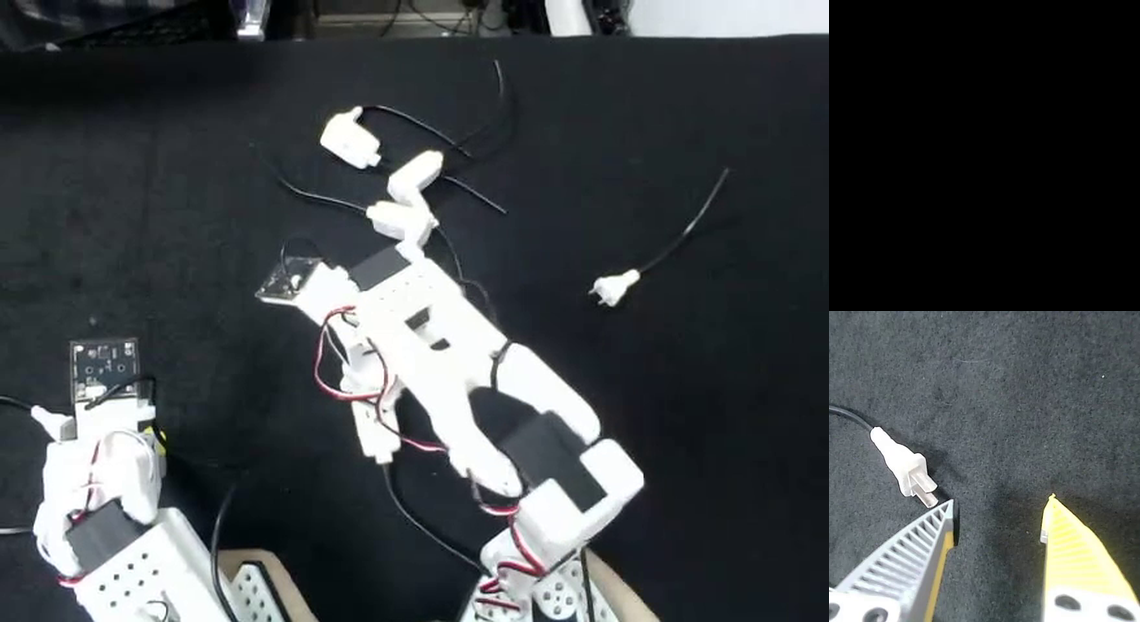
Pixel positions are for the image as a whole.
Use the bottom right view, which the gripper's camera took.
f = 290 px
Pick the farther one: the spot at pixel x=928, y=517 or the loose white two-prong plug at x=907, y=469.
the loose white two-prong plug at x=907, y=469

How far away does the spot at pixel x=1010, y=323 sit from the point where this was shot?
14.6cm

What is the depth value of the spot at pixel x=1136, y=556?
12.3cm

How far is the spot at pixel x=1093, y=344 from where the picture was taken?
13.4cm

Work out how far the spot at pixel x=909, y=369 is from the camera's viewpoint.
16.2cm

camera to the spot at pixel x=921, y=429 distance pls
15.6cm

